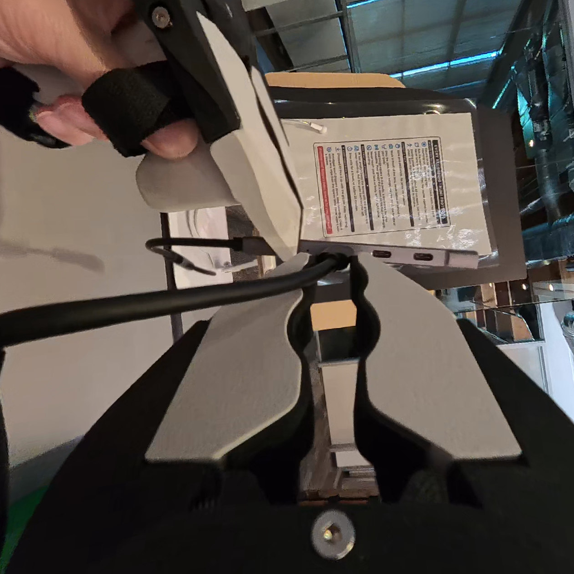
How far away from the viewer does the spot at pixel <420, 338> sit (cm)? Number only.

8.6

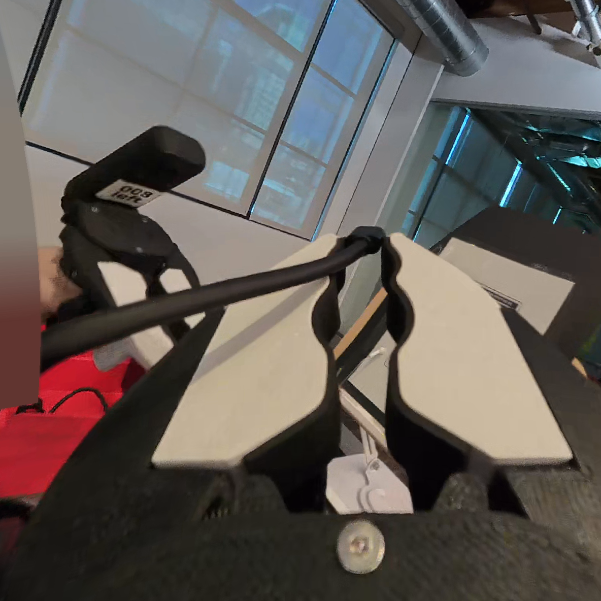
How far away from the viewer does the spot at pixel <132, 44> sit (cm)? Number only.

259.7

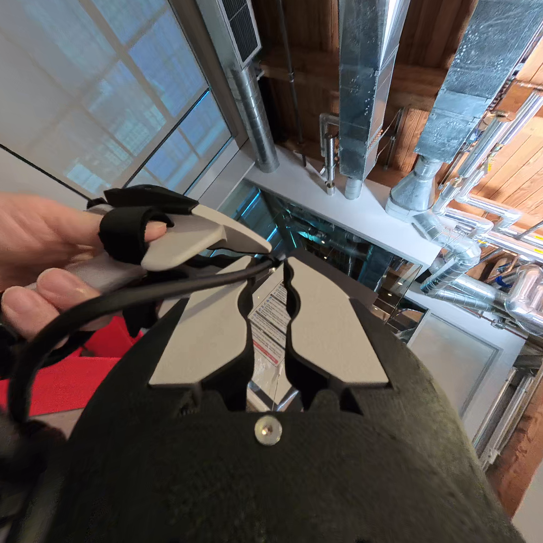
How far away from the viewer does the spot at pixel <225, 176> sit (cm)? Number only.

364.7

